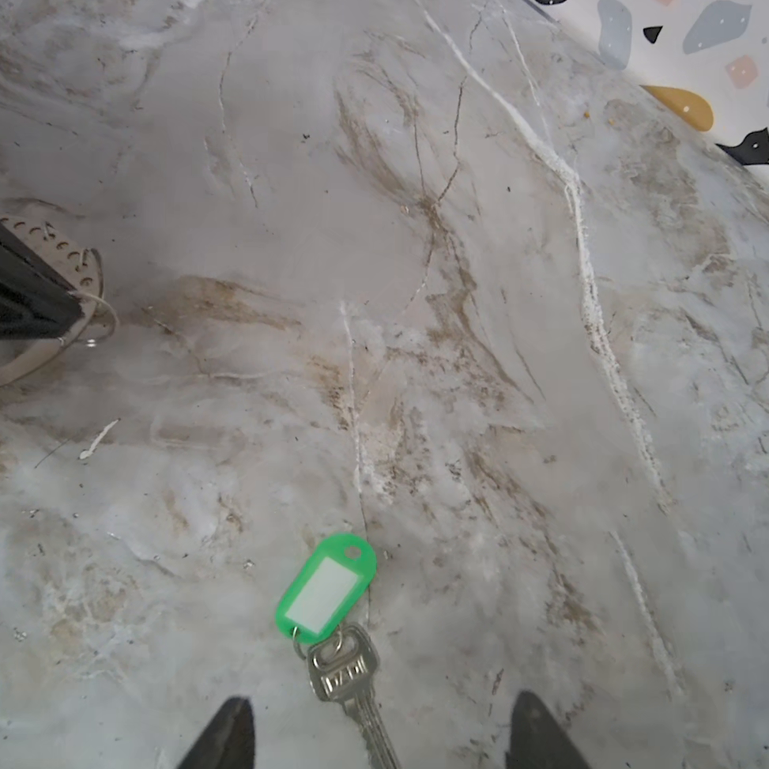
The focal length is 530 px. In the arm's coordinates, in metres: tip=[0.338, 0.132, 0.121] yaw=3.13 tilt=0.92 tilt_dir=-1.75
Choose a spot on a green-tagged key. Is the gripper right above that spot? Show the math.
Green-tagged key: pixel (339, 570)
Going straight down, the gripper lands at: (311, 702)
Error right in the picture: about 0.005 m
Error up in the picture: about 0.039 m
Picture right, in the arm's axes = (cos(yaw), sin(yaw)) = (cos(3.13), sin(3.13)) = (-1.000, 0.012)
Picture up, in the arm's axes = (-sin(yaw), cos(yaw)) = (-0.012, -1.000)
Move = error right * picture right + error up * picture up = 0.005 * (-1.000, 0.012) + 0.039 * (-0.012, -1.000) = (-0.005, -0.039) m
Goal = tip + move = (0.338, 0.132) + (-0.005, -0.039) = (0.333, 0.093) m
Distance to move = sqrt((-0.005)^2 + (-0.039)^2) = 0.039 m
Lined up (within 0.02 m)? 0.039 >= 0.02, so no
